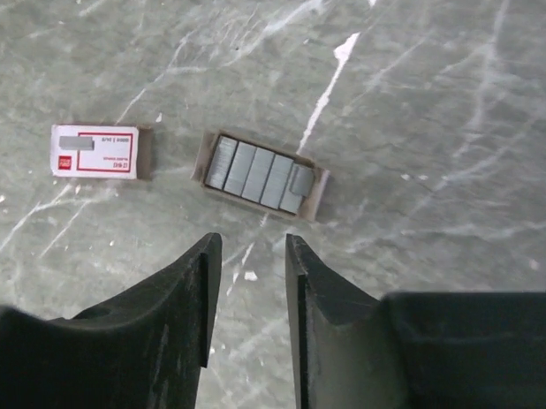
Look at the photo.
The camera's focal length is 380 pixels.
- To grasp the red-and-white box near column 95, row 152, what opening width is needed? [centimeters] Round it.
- Around 4 centimeters across.
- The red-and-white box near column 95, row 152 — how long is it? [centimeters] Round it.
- That's around 7 centimeters.
